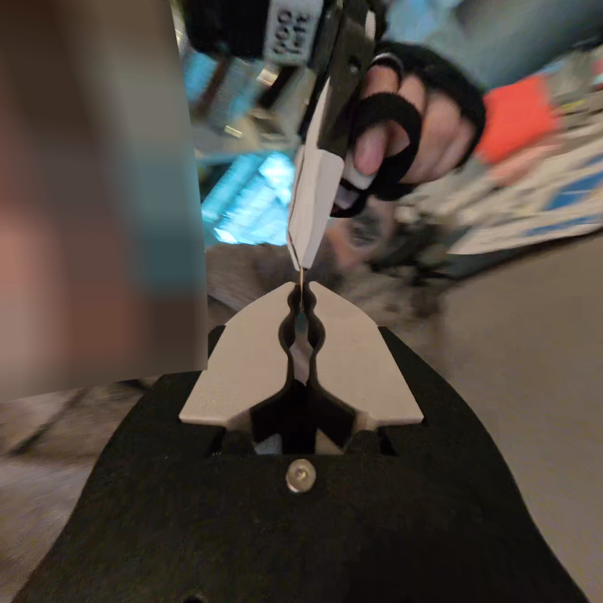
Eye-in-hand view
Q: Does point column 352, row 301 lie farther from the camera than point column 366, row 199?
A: Yes.
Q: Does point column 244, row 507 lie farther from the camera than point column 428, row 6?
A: No.
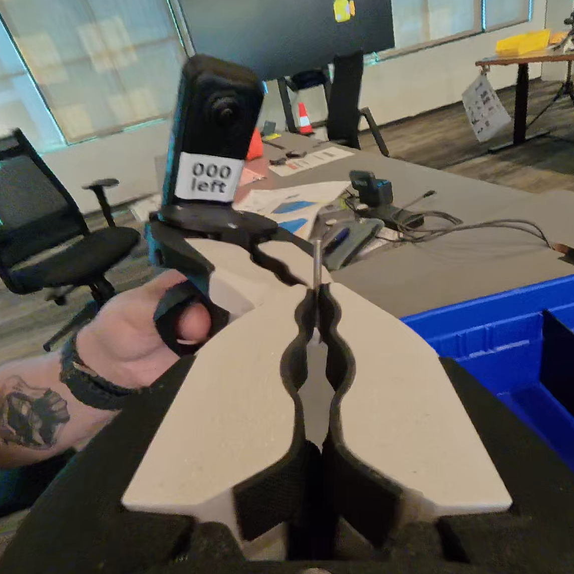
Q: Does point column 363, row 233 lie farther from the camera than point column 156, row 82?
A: No.
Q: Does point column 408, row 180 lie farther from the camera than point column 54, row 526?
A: Yes.
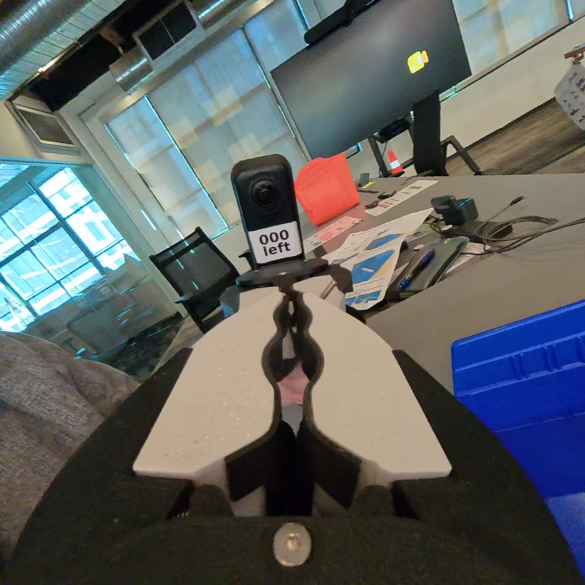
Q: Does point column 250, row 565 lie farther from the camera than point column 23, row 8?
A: No.
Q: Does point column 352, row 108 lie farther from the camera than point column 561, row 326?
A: Yes.
